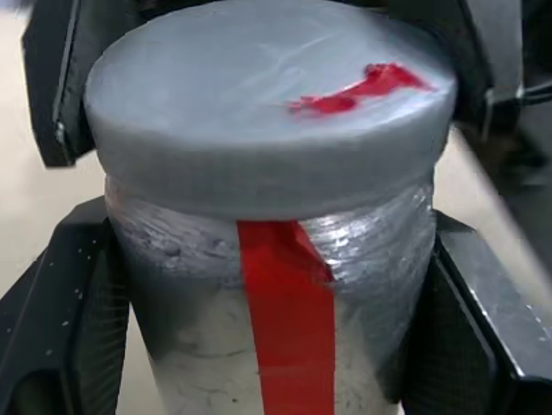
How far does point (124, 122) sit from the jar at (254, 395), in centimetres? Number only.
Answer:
4.0
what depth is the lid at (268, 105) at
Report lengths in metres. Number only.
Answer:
0.060
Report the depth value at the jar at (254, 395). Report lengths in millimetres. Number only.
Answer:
74
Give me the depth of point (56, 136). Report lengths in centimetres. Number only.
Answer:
6.5
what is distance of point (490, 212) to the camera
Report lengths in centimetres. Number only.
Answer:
38.4
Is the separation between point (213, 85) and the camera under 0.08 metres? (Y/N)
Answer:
Y
